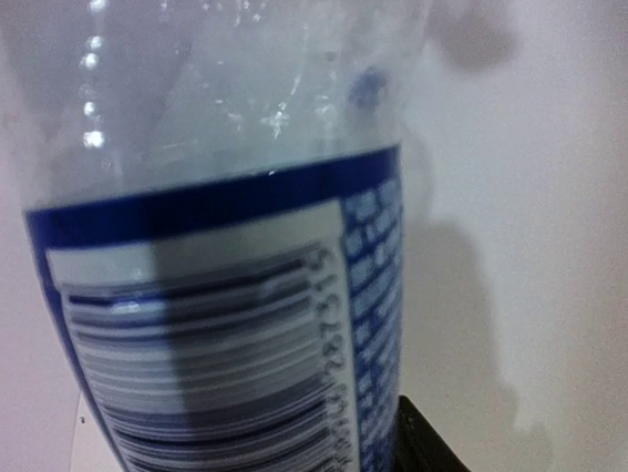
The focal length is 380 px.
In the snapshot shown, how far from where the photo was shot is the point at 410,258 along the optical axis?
0.180 m

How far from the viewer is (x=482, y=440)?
0.129 metres

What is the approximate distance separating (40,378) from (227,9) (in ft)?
2.033

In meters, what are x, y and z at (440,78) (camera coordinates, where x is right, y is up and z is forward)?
(0.072, 0.089, 0.194)

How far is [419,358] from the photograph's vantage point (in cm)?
16.1

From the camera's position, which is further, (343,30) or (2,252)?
(2,252)

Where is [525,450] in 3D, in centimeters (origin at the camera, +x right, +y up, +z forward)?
(8.2, -8.4, 11.5)

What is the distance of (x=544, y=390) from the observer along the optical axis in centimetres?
11.9

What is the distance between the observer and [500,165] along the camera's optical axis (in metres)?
0.157

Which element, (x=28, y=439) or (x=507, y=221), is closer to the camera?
(x=507, y=221)

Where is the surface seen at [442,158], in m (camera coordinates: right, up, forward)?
(0.065, 0.039, 0.181)

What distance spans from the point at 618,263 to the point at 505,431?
7.9 cm

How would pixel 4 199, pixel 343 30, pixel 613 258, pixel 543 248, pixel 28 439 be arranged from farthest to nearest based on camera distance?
pixel 28 439 > pixel 4 199 > pixel 343 30 > pixel 543 248 > pixel 613 258

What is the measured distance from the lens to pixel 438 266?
16.8 cm

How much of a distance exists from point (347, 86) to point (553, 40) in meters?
0.137

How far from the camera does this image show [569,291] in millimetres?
123

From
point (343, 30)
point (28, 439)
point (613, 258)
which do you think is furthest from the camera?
point (28, 439)

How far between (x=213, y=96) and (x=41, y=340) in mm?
526

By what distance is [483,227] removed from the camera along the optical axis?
0.157 meters

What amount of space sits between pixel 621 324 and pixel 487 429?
6.7 centimetres

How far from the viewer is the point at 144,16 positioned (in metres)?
0.237

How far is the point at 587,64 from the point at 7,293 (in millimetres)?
700

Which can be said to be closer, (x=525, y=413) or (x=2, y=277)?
(x=525, y=413)
